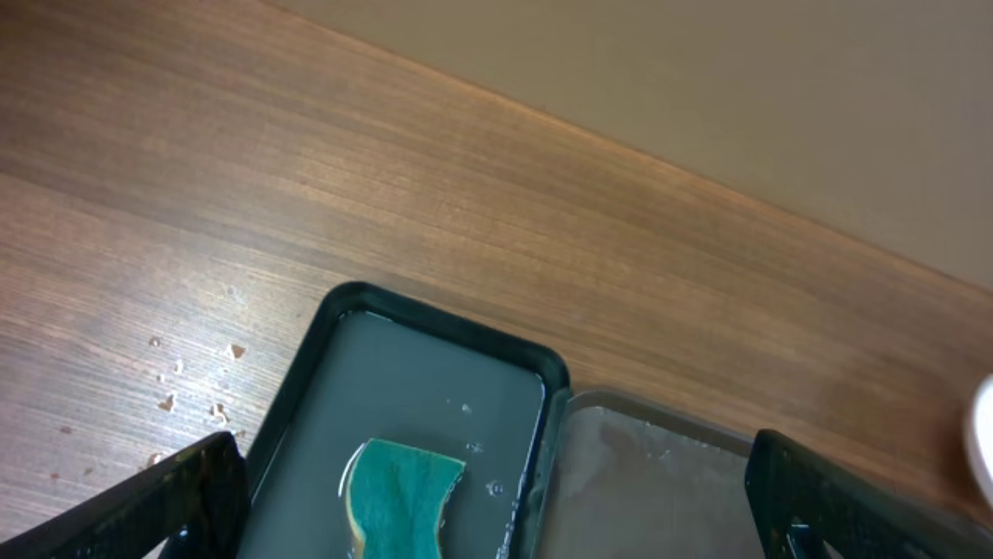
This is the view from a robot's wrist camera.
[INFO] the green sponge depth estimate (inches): 13.5
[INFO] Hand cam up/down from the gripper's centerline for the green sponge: down
